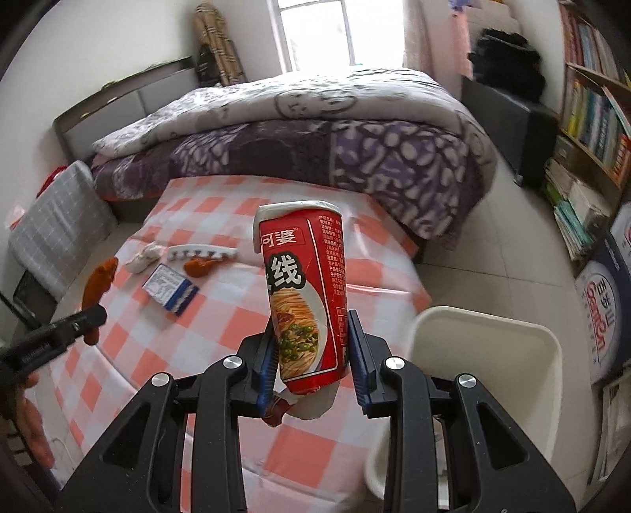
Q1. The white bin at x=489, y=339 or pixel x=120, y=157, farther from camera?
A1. Probably pixel x=120, y=157.

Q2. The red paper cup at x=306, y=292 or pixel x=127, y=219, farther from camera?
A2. Probably pixel x=127, y=219.

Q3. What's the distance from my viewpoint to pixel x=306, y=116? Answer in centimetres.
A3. Estimated at 51.1 cm.

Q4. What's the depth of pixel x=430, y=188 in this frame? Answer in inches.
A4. It's about 15.5 in away.

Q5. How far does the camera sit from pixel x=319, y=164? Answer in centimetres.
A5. It's 48.0 cm away.

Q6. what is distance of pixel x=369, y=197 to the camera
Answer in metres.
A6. That's 0.468 m.

